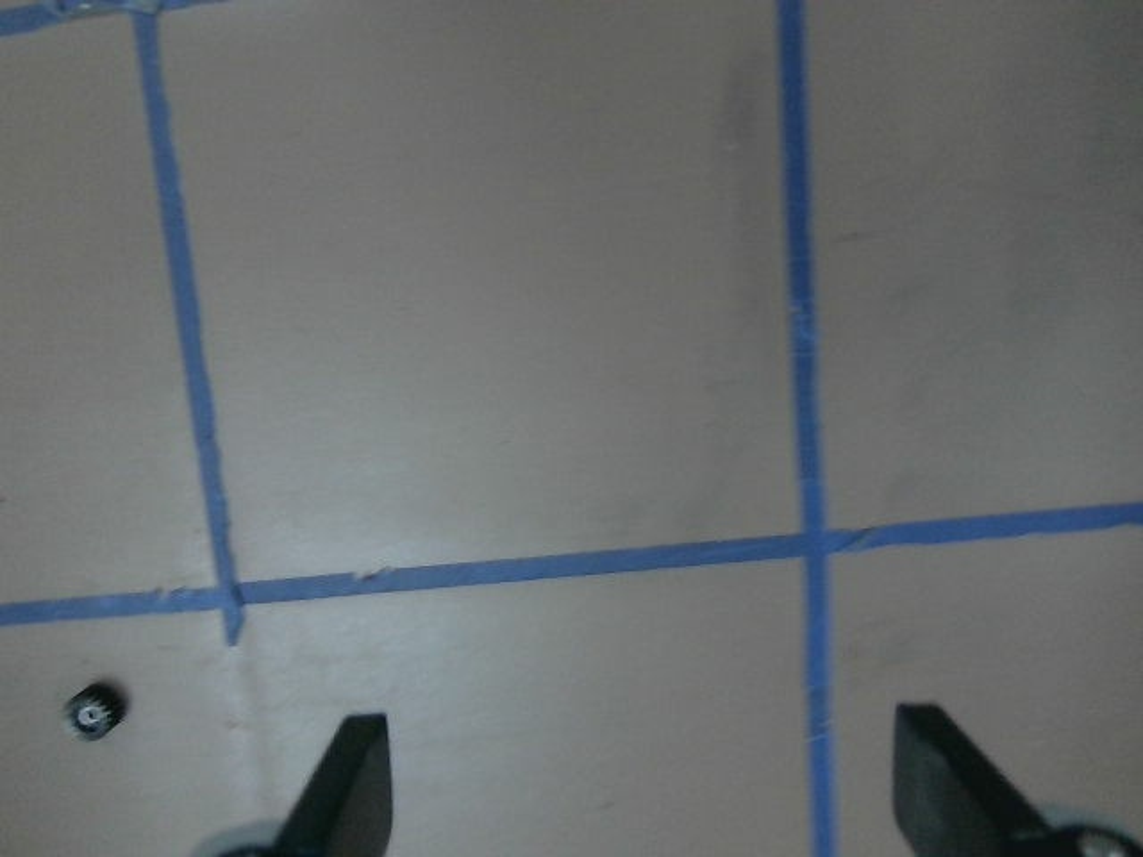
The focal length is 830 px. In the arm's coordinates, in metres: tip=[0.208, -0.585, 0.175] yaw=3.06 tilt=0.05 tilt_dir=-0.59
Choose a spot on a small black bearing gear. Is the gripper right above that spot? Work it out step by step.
Small black bearing gear: pixel (93, 713)
Where the gripper would land: (626, 529)
Offset right in the picture ≈ -0.233 m
Offset up in the picture ≈ -0.079 m
Picture right, in the arm's axes = (cos(yaw), sin(yaw)) = (cos(3.06), sin(3.06)) = (-0.997, 0.082)
Picture up, in the arm's axes = (-sin(yaw), cos(yaw)) = (-0.082, -0.997)
Move = offset right · picture right + offset up · picture up = -0.233 · (-0.997, 0.082) + (-0.079) · (-0.082, -0.997) = (0.239, 0.060) m
New position = tip + move = (0.208, -0.585) + (0.239, 0.060) = (0.447, -0.525) m
Length of the move = √(0.239² + 0.060²) = 0.246 m
Lined up (within 0.02 m)? 0.246 ≥ 0.02, so no
